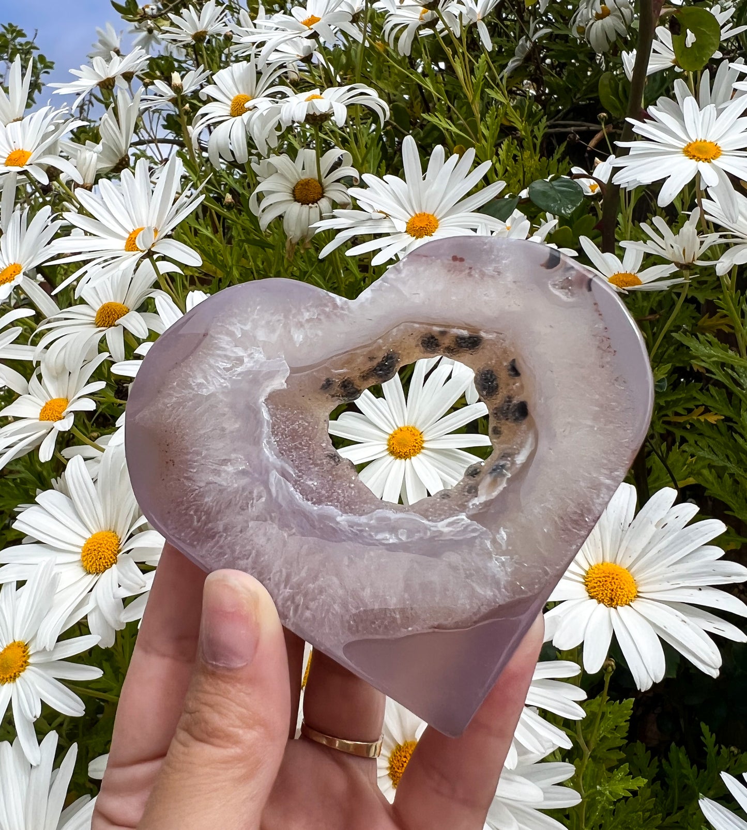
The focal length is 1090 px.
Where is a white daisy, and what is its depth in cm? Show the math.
Pixel: (415, 205)
Edge pixels: (320, 253), (503, 182)
Size in pixels = √((503 − 320)² + (253 − 182)²) = 196 px
Real size ≈ 5.6 cm
Distance = focal length × real size ÷ size in pixels = 1090 × 5.6 ÷ 196 = 31.1 cm
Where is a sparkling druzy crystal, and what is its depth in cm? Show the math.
Pixel: (317, 506)
Edge pixels: (138, 489), (649, 415)
Size in pixels = √((649 − 138)² + (489 − 415)²) = 516 px
Real size ≈ 10.1 cm
Distance = focal length × real size ÷ size in pixels = 1090 × 10.1 ÷ 516 = 21.3 cm
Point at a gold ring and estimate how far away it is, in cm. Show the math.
Pixel: (344, 743)
Edge pixels: (301, 732), (380, 752)
Size in pixels = √((380 − 301)² + (752 − 732)²) = 81 px
Real size ≈ 1.9 cm
Distance = focal length × real size ÷ size in pixels = 1090 × 1.9 ÷ 81 = 25.6 cm
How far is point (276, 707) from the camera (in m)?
0.204
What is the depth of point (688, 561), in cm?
25.7
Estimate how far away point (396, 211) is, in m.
0.315
